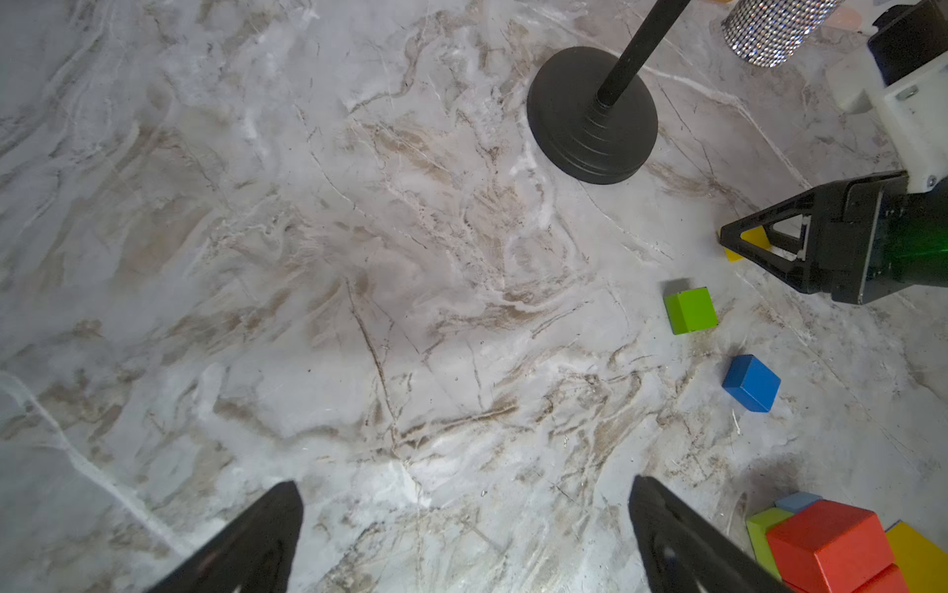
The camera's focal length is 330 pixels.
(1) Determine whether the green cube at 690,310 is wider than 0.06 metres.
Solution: no
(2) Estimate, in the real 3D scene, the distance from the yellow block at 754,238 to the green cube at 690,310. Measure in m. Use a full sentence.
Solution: The actual distance between the yellow block at 754,238 and the green cube at 690,310 is close to 0.101 metres.
